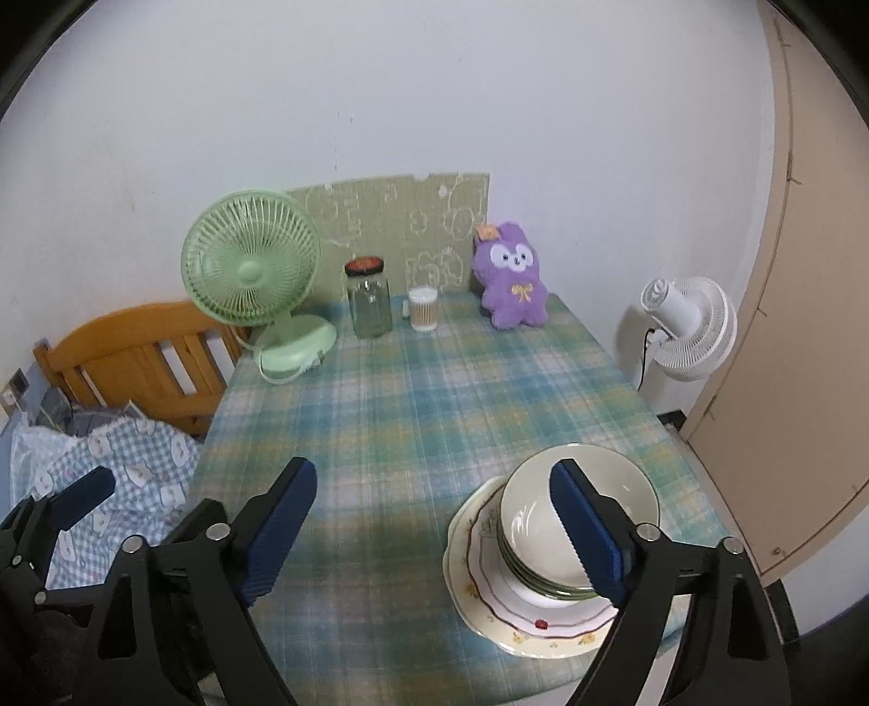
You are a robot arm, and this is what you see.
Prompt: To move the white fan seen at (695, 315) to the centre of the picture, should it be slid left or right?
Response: Left.

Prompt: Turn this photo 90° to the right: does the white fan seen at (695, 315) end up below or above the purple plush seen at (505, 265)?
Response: Below.

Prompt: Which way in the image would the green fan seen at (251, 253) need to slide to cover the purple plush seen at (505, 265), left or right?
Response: Right.

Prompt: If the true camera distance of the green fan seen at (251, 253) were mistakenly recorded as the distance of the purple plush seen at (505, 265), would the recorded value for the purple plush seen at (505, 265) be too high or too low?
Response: Too low.

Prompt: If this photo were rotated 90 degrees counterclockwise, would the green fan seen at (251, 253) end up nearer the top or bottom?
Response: Bottom.

